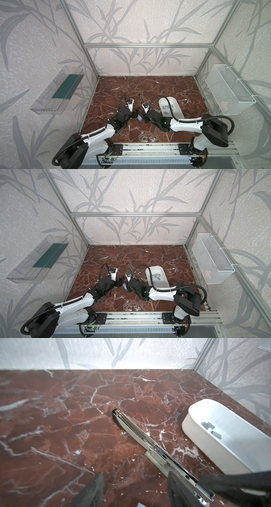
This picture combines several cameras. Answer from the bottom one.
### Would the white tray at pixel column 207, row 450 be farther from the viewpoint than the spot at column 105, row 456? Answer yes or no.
Yes.

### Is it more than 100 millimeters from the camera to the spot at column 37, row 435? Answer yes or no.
Yes.

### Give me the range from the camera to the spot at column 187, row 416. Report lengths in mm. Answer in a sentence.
The spot at column 187, row 416 appears at a camera distance of 276 millimeters.

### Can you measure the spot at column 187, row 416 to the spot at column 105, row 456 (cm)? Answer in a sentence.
The Euclidean distance from the spot at column 187, row 416 to the spot at column 105, row 456 measures 24.0 centimeters.

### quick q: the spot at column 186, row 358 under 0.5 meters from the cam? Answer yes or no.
No.

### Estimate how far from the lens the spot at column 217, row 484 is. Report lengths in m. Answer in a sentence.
The spot at column 217, row 484 lies at roughly 0.104 meters from the camera.

